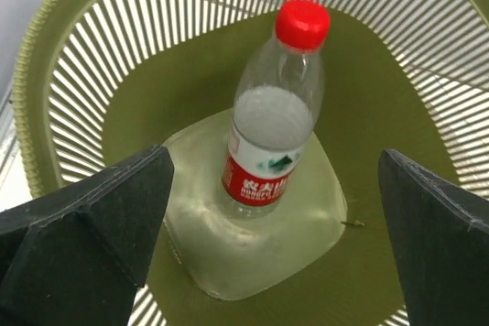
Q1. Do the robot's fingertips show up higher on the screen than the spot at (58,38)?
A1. No.

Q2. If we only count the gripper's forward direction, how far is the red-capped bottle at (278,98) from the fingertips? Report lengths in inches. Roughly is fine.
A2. 3

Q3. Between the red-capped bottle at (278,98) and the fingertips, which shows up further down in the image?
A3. The fingertips.

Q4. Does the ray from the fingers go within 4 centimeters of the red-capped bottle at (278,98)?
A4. No.

